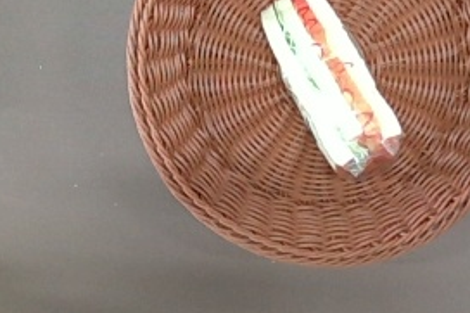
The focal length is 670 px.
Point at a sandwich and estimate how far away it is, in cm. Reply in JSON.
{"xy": [329, 78], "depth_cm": 44.3}
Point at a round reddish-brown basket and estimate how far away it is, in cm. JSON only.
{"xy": [203, 87], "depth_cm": 52.6}
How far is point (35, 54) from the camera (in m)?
0.537
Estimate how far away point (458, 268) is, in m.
0.573
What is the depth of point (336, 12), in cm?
50.2
